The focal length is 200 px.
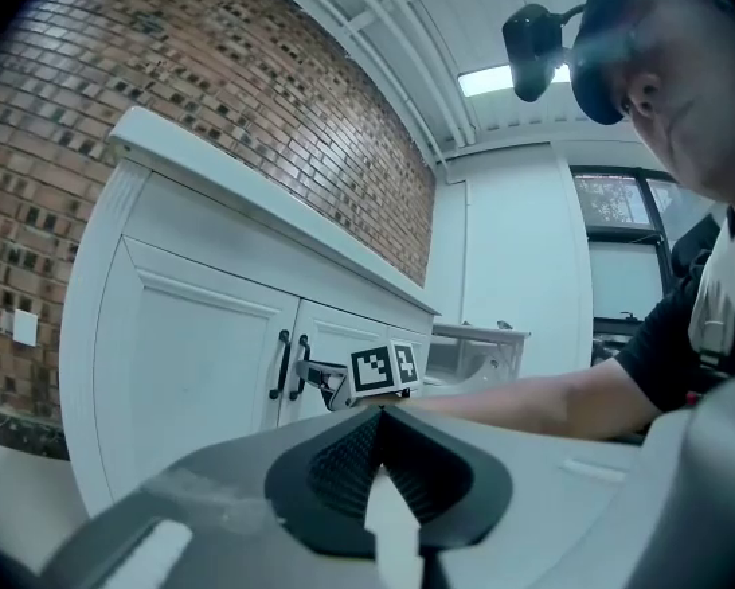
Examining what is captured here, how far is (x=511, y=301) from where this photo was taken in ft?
4.13

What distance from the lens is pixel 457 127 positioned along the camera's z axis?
1.56 m

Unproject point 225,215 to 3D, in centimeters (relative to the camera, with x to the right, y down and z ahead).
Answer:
(-21.2, -11.8, 25.7)

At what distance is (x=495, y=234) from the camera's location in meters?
1.44

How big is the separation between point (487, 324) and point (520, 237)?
29.05 inches

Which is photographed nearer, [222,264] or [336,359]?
[222,264]

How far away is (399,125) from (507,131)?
3.758 feet

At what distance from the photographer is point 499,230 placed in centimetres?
142.7

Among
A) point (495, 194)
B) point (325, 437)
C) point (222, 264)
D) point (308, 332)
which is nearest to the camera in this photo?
point (325, 437)

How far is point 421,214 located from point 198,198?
168.2 centimetres

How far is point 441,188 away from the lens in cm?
185.5

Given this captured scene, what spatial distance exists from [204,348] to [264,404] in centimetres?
13.8

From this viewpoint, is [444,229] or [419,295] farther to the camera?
[444,229]

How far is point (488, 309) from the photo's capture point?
4.395 ft

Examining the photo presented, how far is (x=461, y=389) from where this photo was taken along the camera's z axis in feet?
3.35

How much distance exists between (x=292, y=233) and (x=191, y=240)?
155mm

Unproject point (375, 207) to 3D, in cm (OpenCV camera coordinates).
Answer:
(4.9, -53.8, 120.1)

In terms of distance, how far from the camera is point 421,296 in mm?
658

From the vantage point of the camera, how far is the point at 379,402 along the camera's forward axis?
0.25m

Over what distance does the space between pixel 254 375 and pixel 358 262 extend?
29.1 centimetres

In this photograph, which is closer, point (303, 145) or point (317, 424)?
point (317, 424)

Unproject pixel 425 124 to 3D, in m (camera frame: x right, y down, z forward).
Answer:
(0.523, -1.571, 1.514)

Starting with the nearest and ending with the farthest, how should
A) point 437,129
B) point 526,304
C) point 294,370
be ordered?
point 294,370 → point 526,304 → point 437,129
